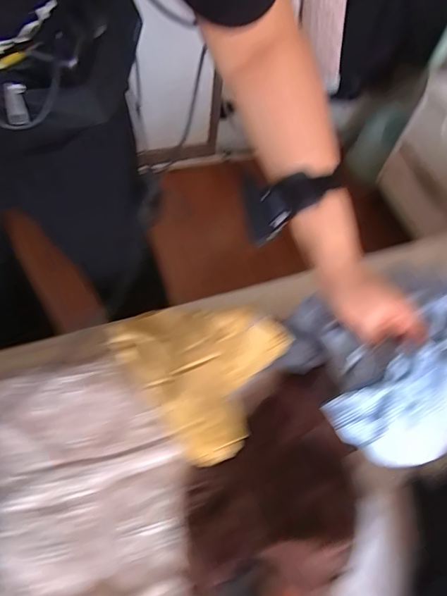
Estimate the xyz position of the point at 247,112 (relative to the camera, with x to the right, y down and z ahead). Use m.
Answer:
(0.023, -0.182, 0.394)

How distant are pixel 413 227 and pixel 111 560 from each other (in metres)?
1.269

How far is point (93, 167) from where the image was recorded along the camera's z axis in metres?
0.526

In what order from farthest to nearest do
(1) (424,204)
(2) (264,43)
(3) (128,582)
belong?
(1) (424,204) → (3) (128,582) → (2) (264,43)

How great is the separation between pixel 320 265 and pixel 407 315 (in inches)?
3.58

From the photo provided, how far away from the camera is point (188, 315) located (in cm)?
56.9

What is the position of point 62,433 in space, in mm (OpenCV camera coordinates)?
(-200, 169, 501)

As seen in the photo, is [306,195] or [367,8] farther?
[367,8]

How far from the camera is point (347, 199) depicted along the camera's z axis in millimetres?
373

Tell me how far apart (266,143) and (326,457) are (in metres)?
0.369

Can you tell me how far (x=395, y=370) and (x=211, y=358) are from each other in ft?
0.823

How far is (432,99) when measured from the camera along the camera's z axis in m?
1.182

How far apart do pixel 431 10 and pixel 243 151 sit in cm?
73.8

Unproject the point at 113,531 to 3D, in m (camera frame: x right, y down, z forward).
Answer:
(-0.123, 0.263, 0.452)

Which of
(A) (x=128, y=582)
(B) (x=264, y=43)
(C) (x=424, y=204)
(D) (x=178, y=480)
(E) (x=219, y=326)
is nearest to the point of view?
(B) (x=264, y=43)

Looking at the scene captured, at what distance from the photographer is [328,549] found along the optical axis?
407 mm

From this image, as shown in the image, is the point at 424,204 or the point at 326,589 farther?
the point at 424,204

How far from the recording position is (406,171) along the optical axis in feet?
4.320

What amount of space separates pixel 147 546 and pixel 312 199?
0.408 m

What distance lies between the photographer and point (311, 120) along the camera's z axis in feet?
1.210

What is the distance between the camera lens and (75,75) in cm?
36.2

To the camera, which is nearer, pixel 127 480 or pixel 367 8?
pixel 127 480

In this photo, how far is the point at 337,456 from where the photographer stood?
19.37 inches
